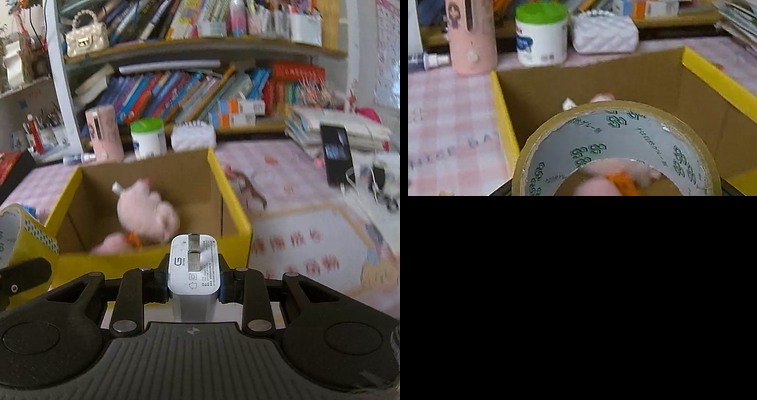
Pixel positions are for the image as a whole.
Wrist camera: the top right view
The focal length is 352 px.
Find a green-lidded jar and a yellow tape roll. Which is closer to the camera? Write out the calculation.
Green-lidded jar: pixel (542, 32), depth ≈ 58.3 cm
Yellow tape roll: pixel (692, 164), depth ≈ 13.1 cm
Depths: 13.1 < 58.3
Answer: yellow tape roll
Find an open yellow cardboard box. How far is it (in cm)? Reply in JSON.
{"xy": [744, 98], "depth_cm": 35.2}
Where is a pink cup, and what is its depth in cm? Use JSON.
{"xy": [469, 23], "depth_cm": 53.2}
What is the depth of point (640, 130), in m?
0.15
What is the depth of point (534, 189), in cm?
12.9
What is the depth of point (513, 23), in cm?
70.3
